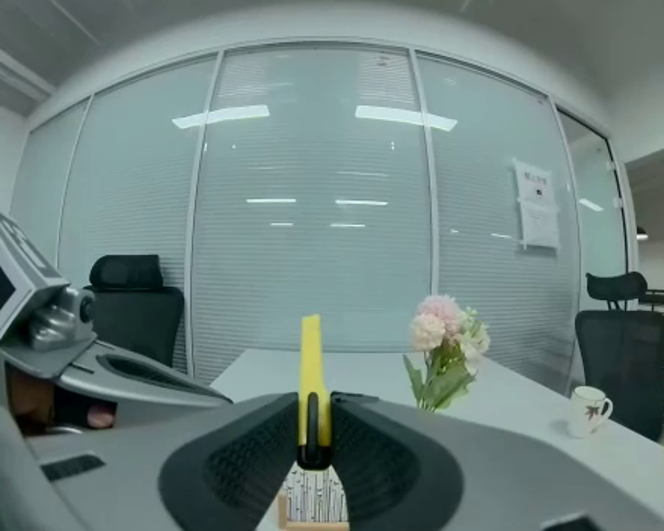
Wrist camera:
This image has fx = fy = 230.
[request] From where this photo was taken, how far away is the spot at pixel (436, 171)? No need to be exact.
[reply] 1.03 metres.
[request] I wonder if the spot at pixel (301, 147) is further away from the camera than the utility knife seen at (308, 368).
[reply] Yes.
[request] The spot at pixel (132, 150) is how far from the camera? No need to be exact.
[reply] 0.95 metres.
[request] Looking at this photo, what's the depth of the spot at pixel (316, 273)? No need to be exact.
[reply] 0.97 metres.
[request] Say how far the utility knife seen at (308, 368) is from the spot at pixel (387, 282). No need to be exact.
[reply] 0.90 metres.
